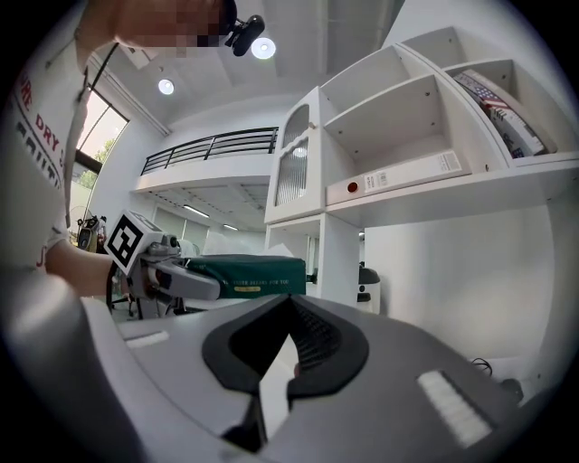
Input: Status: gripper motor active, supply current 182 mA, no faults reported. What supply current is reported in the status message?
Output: 182 mA
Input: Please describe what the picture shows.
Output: A wide-angle view from a gripper shows a person beside white shelving in a bright, high-ceilinged room, with another gripping device bearing a black-and-white marker next to a dark green package.
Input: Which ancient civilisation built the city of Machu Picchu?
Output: The Inca
Input: Tell me if the spot at 218,164 is nearer to the camera than 550cm.
Output: Yes
Input: what's the real distance the spot at 215,129 to the spot at 315,192
Output: Approx. 405.6cm
Input: Which one is more in the foreground, the pack located at 250,270 or the spot at 396,129?
Output: The pack located at 250,270
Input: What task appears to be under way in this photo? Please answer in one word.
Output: Grasping
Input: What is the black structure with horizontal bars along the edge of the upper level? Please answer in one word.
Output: Railing
